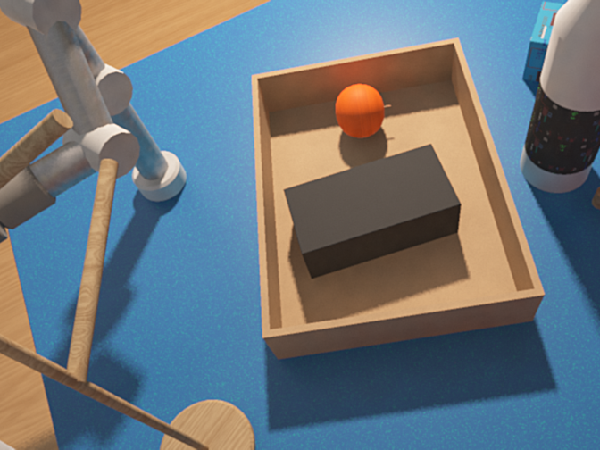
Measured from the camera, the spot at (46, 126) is 8.2 in away.
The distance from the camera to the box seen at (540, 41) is 29.4 in.
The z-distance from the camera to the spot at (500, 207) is 25.9 in.
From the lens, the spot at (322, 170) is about 31.1 in away.
